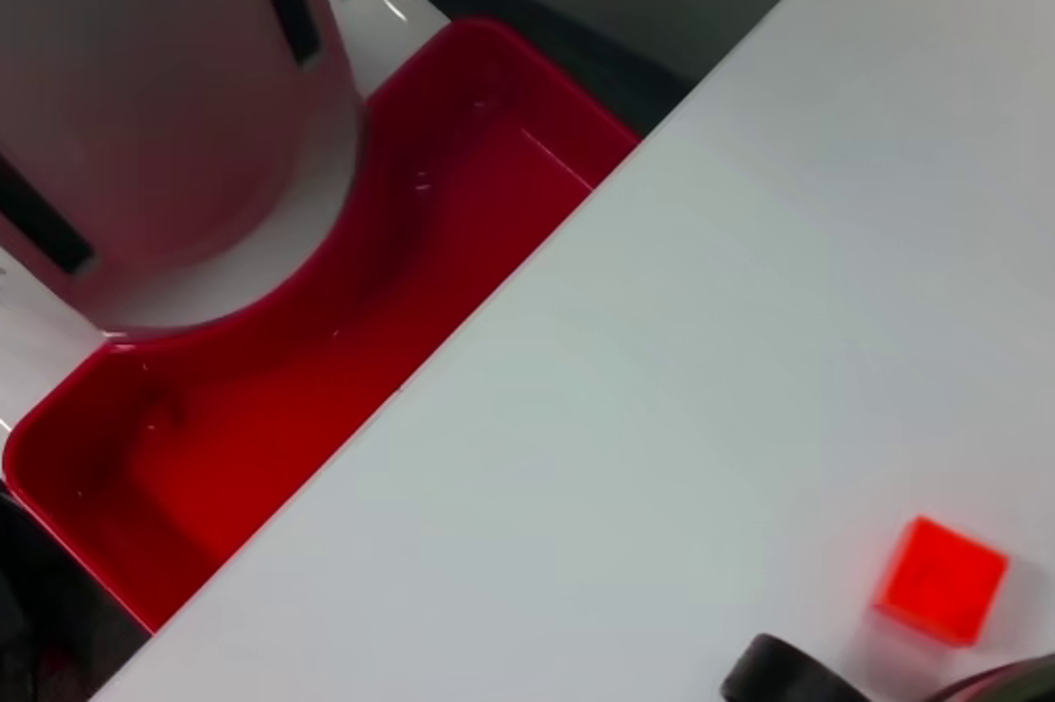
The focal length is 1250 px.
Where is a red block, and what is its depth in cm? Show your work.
Position in the image: (943, 578)
Endpoints: (895, 561), (989, 605)
Apparent size = sqrt((989 - 895)^2 + (605 - 561)^2) = 104 px
Actual size ≈ 1.6 cm
Distance = focal length * actual size / apparent size = 1250 * 1.6 / 104 = 19.2 cm
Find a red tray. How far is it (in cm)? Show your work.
Position in the image: (173, 443)
Endpoints: (68, 547), (550, 65)
Apparent size = sqrt((550 - 68)^2 + (547 - 65)^2) = 682 px
Actual size ≈ 36.5 cm
Distance = focal length * actual size / apparent size = 1250 * 36.5 / 682 = 66.9 cm
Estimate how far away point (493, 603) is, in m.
0.209
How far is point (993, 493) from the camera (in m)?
0.214
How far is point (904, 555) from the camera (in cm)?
20.1
